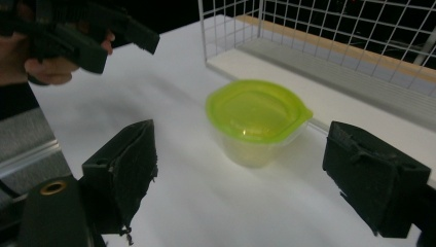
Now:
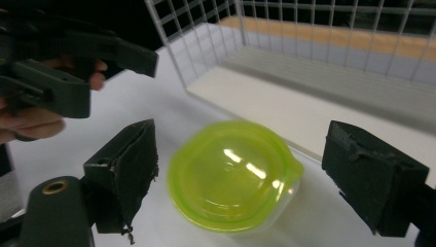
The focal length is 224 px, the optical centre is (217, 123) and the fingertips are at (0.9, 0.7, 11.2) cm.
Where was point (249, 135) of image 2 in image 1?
[271, 92]
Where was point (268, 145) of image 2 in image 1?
[286, 100]
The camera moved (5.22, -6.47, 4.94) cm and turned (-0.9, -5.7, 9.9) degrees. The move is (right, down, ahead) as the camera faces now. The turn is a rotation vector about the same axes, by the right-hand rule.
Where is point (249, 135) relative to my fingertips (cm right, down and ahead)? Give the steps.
Same point in image 1: (271, 92)
Lens distortion: small
Without the rotation = (271, 92) rotated by (0.9, 5.7, -9.9) degrees = (289, 76)
Disparity in y = 76 - 135 = -59 px
Pixels from centre = 76 - 123 = -47 px
Depth = (focal length * move down - pixels from centre * move ahead) / disparity = (224 * (-6.47) - (-47) * 4.94) / (-59) = (-1449.28 - (-232.18)) / (-59) = -1217.1 / (-59) = 20.6 cm
Right of the camera = (x - centre x) * depth / focal length = (249 - 217) * 20.6 / 224 = 2.9 cm
Down from the camera = (y - centre y) * depth / focal length = (135 - 123) * 20.6 / 224 = 1.1 cm
Offset = (right, down, depth) - fingertips = (2.9, 1.1, 20.6) - (0.9, 0.7, 11.2) = (2.0, 0.4, 9.4) cm
Between the fingers? no
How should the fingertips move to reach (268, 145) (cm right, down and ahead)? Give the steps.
Same point in image 1: (286, 100)
Lens distortion: small
Without the rotation = (286, 100) rotated by (0.9, 5.7, -9.9) degrees = (306, 82)
Disparity in y = 82 - 145 = -63 px
Pixels from centre = 82 - 123 = -41 px
Depth = (focal length * move down - pixels from centre * move ahead) / disparity = (224 * (-6.47) - (-41) * 4.94) / (-63) = (-1449.28 - (-202.54)) / (-63) = -1246.74 / (-63) = 19.8 cm
Right of the camera = (x - centre x) * depth / focal length = (268 - 217) * 19.8 / 224 = 4.5 cm
Down from the camera = (y - centre y) * depth / focal length = (145 - 123) * 19.8 / 224 = 1.9 cm
Offset = (right, down, depth) - fingertips = (4.5, 1.9, 19.8) - (0.9, 0.7, 11.2) = (3.6, 1.2, 8.6) cm
Between the fingers? no
